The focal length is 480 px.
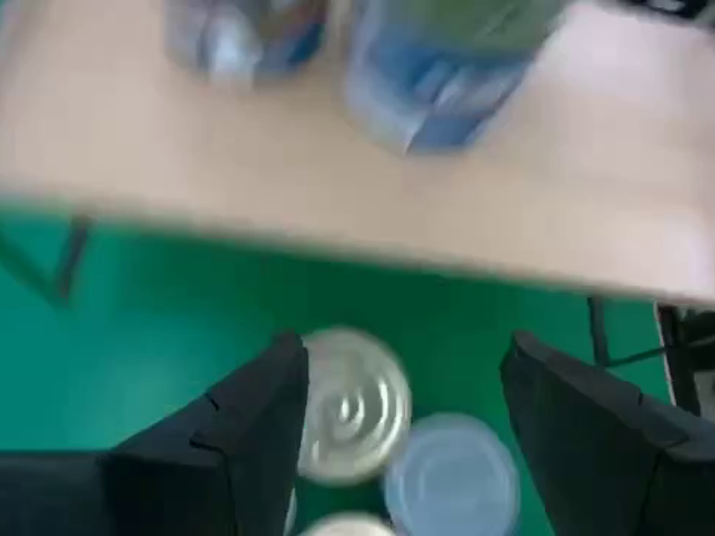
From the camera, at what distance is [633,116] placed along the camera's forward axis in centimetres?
27.5

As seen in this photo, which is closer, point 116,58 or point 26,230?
point 116,58

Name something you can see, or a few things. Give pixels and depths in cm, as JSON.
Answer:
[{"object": "gold-lidded tin", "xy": [347, 410], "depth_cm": 29.0}, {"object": "bluish tin", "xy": [449, 469], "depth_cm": 29.4}]

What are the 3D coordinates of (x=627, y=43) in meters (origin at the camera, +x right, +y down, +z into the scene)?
(0.170, -0.141, 0.301)

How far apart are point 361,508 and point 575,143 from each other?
25.9cm

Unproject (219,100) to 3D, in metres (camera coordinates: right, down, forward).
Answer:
(-0.065, -0.079, 0.227)

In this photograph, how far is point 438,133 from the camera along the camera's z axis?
0.219 metres

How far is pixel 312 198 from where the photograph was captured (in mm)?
219

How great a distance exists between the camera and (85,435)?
0.300 meters

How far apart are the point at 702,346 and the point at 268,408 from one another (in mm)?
464

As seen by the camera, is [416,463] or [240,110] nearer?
[240,110]

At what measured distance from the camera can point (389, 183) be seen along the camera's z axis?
0.229 metres

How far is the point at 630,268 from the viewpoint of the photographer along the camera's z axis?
233mm

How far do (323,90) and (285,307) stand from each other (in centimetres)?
16.8

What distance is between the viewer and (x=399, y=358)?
1.166ft

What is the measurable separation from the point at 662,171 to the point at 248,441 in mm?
278

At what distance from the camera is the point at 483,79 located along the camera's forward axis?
0.615 feet

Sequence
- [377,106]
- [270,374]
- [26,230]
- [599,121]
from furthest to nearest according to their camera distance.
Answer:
[26,230] → [599,121] → [377,106] → [270,374]
